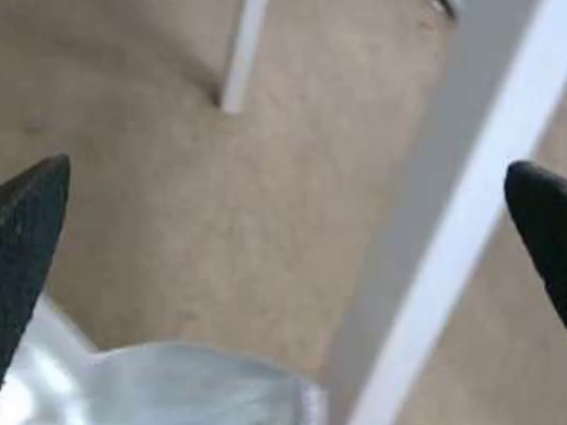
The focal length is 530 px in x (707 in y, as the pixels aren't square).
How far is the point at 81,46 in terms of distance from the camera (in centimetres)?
81.3

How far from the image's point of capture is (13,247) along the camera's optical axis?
0.087 meters

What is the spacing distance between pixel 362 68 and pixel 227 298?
22.00 inches

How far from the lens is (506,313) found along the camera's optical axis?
0.733m

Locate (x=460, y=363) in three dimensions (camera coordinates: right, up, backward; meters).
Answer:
(0.209, -0.133, -0.660)

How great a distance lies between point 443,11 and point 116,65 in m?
0.874

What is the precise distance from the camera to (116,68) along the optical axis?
81.3 cm

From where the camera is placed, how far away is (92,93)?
2.501 feet

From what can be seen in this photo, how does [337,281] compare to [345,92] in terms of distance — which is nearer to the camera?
[337,281]

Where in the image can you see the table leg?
(501, 106)

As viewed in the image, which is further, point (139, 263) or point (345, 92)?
point (345, 92)

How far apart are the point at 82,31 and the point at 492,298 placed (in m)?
0.694

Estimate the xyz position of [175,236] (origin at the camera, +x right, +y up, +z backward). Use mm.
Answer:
(-133, -22, -650)

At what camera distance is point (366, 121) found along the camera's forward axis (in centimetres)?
93.1

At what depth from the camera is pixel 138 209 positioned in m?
0.659

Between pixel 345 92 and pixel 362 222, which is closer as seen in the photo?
pixel 362 222

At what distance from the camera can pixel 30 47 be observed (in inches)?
30.50

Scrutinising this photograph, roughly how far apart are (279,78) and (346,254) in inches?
12.58
